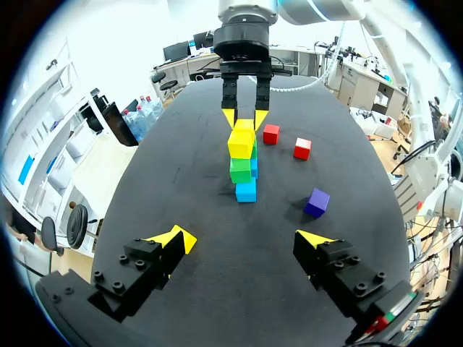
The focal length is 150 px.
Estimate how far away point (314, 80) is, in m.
0.58
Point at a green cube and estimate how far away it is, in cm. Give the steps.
Position in the image: (240, 166)
Edge pixels: (240, 159), (240, 182)
Span in pixels = 182 − 159 = 23 px
Physical span ≈ 3.5 cm
Depth = focal length × physical span ÷ span in pixels = 150 × 3.5 ÷ 23 = 22.8 cm
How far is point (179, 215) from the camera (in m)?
0.25
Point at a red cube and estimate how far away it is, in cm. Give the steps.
Position in the image: (270, 130)
Edge pixels: (269, 144), (272, 125)
Span in pixels = √((272 − 269)² + (144 − 125)²) = 19 px
Physical span ≈ 4.2 cm
Depth = focal length × physical span ÷ span in pixels = 150 × 4.2 ÷ 19 = 33.2 cm
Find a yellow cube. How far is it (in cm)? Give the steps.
Position in the image: (240, 141)
Edge pixels: (238, 158), (242, 131)
Span in pixels = √((242 − 238)² + (158 − 131)²) = 27 px
Physical span ≈ 4.0 cm
Depth = focal length × physical span ÷ span in pixels = 150 × 4.0 ÷ 27 = 22.2 cm
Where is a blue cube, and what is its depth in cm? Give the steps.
Position in the image: (247, 191)
Edge pixels: (236, 189), (256, 189)
Span in pixels = 256 − 236 = 20 px
Physical span ≈ 3.1 cm
Depth = focal length × physical span ÷ span in pixels = 150 × 3.1 ÷ 20 = 23.2 cm
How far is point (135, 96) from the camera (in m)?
1.76
